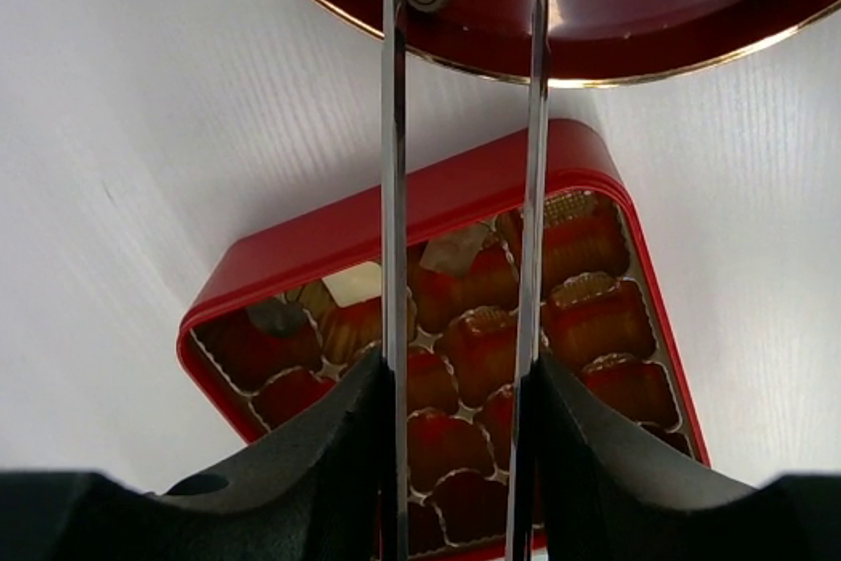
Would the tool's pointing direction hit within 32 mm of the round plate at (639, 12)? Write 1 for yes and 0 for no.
0
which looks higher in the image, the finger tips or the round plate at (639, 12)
The round plate at (639, 12) is higher in the image.
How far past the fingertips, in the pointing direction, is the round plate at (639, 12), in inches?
That'd be 5.4 in.
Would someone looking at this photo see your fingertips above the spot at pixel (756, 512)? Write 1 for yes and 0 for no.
1.
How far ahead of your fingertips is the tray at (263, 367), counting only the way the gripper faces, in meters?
0.067 m along the approach axis.
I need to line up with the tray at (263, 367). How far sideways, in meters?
0.087 m left or so.
